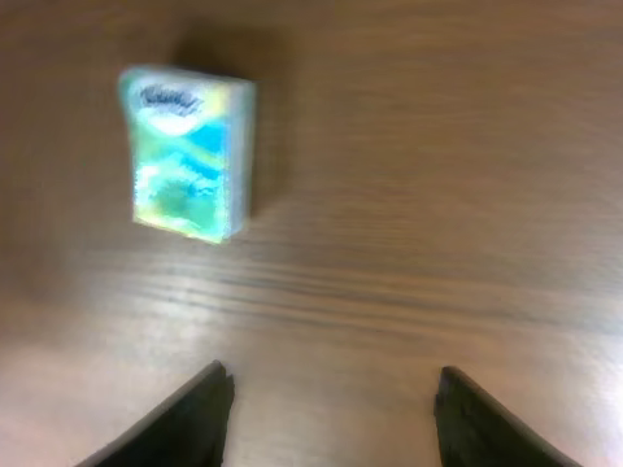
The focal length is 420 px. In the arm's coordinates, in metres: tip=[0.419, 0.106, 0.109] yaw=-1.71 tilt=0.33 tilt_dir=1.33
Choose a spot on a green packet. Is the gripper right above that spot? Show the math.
Green packet: at (188, 109)
Spot straight below the gripper: (412, 218)
Gap right in the image ≈ -0.092 m
Gap up in the image ≈ 0.049 m
Image right, in the arm's axes = (cos(yaw), sin(yaw)) = (cos(-1.71), sin(-1.71)) = (-0.139, -0.990)
Image up, in the arm's axes = (-sin(yaw), cos(yaw)) = (0.990, -0.139)
Move = gap right × image right + gap up × image up = -0.092 × (-0.139, -0.990) + 0.049 × (0.990, -0.139) = (0.061, 0.084) m
Target = tip + move = (0.419, 0.106) + (0.061, 0.084) = (0.480, 0.190) m
Length of the move = √(0.061² + 0.084²) = 0.104 m
Lined up (within 0.02 m)? 0.104 ≥ 0.02, so no
